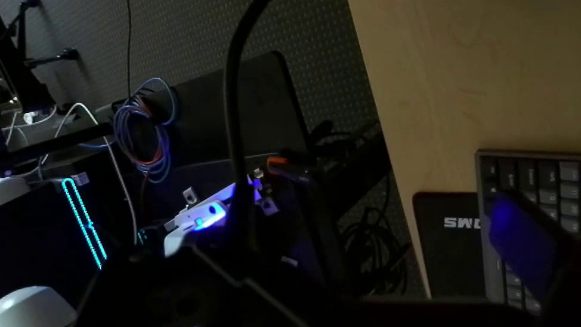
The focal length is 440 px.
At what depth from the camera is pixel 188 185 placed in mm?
881

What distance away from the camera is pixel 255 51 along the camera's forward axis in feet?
5.312

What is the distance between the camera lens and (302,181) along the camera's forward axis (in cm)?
67.2

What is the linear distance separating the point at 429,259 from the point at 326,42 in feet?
3.263

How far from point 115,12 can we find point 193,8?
0.512 m

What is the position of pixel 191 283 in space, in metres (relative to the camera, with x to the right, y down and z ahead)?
(-0.025, 0.031, 0.113)

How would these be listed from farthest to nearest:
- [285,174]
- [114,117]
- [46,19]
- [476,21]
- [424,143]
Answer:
[46,19] > [114,117] > [285,174] > [424,143] > [476,21]

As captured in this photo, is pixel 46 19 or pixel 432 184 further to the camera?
pixel 46 19

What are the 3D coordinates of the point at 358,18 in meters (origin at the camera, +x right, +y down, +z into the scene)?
(0.084, -0.179, 0.534)

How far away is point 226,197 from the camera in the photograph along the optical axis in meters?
0.762

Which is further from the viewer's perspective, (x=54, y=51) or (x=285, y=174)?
(x=54, y=51)

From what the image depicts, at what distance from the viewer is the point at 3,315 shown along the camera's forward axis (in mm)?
527

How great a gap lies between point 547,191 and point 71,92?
255.9cm

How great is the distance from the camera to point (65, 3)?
7.244ft

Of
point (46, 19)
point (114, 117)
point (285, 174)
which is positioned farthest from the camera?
point (46, 19)

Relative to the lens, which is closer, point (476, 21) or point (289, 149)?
point (476, 21)

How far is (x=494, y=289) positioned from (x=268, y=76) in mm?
432

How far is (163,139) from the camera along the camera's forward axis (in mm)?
873

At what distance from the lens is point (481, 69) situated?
1.554ft

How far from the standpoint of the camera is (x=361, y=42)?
54.3 centimetres

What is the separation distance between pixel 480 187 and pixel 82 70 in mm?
2319

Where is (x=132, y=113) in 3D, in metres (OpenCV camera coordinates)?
(-0.326, -0.104, 0.902)

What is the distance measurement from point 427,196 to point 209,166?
0.422 metres
